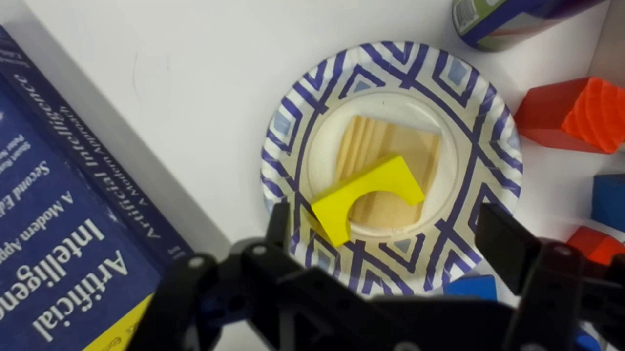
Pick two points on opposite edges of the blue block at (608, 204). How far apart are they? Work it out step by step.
Actual span: about 3.1 cm
Edge pixels: (608, 174), (608, 225)
Apparent span = 225 - 174 = 51 px
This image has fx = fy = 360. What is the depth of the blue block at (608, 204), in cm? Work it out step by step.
Depth = focal length * actual span / apparent span = 360 * 3.1 / 51 = 21.9 cm
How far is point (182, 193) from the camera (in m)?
0.257
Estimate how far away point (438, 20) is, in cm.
22.5
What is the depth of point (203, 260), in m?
0.109
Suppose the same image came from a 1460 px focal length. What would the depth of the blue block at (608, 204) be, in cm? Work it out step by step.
Depth = focal length * actual span / apparent span = 1460 * 3.1 / 51 = 88.7 cm
